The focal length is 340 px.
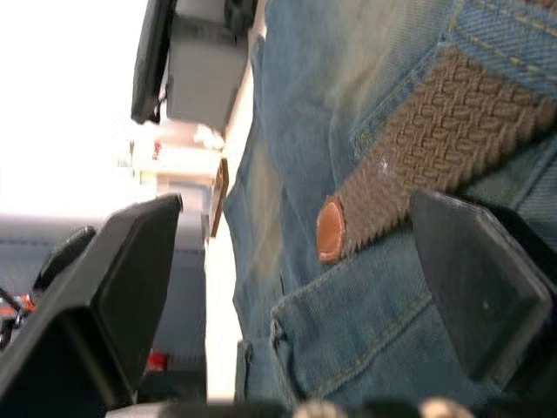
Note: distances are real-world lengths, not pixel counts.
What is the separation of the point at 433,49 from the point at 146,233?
0.10m

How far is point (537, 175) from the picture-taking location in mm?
82

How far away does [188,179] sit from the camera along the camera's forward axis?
0.76 m

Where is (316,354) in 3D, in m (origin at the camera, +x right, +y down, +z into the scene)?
(0.018, 0.071, 0.161)

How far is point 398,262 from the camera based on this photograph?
0.12 metres

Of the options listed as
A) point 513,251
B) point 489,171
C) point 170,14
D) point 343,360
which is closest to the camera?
point 513,251

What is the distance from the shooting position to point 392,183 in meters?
0.12

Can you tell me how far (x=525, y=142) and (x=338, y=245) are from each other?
0.283 ft

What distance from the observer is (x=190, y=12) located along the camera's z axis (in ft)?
1.79

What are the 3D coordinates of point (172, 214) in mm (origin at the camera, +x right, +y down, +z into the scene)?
(-29, 3, 95)

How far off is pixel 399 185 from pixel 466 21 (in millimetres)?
51

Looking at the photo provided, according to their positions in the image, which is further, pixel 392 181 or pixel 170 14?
pixel 170 14

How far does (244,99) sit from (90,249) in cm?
61.4

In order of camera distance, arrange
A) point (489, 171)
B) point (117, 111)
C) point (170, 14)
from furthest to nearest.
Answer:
point (117, 111) → point (170, 14) → point (489, 171)

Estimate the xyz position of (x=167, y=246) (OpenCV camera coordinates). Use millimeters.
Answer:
(-29, 11, 90)

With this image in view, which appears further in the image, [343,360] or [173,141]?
[173,141]

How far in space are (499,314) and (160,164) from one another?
75.1 centimetres

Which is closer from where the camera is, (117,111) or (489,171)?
(489,171)

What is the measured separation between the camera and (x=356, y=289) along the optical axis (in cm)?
14.3

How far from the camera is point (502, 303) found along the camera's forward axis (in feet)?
0.21

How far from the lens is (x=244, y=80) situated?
653 millimetres

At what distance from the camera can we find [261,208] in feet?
1.19

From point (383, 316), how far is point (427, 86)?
8.1 centimetres
